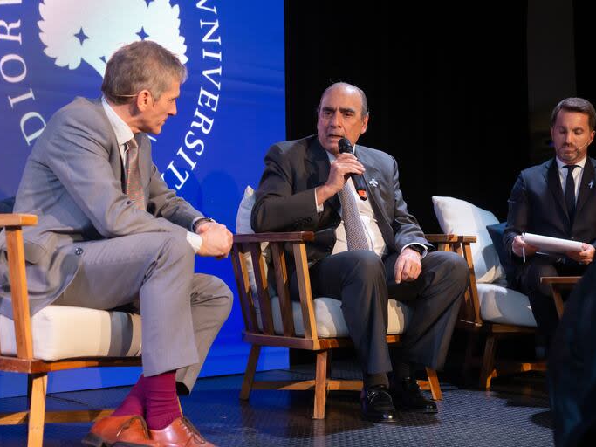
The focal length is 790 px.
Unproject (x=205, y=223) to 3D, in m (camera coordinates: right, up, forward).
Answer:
(-0.30, 0.00, 2.55)

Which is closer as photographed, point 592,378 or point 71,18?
point 592,378

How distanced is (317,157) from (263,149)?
89 cm

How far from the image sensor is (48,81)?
10.8 feet

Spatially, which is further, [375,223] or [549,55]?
[549,55]

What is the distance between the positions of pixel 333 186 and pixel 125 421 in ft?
4.09

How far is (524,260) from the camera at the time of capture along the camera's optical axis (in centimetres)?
362

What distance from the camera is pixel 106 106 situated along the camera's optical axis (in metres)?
2.48

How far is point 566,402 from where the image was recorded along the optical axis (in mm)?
857

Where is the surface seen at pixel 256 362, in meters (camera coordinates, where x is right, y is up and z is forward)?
(-0.17, -0.57, 3.25)

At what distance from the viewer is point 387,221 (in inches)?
131

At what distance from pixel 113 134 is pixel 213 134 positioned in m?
1.49

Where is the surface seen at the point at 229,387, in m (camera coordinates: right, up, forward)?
(-0.32, -0.75, 3.61)

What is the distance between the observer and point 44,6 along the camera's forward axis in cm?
329

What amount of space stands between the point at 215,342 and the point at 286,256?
1.00m

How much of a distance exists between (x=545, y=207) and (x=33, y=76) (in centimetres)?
239

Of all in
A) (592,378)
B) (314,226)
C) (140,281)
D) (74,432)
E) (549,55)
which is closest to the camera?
(592,378)

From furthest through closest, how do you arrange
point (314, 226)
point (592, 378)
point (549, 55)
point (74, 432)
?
1. point (549, 55)
2. point (314, 226)
3. point (74, 432)
4. point (592, 378)

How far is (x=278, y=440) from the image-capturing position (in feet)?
8.01

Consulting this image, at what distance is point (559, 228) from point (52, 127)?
7.91 feet

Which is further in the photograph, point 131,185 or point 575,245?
point 575,245

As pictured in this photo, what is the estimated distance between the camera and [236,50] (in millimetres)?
4018

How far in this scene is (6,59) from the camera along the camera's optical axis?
3167mm
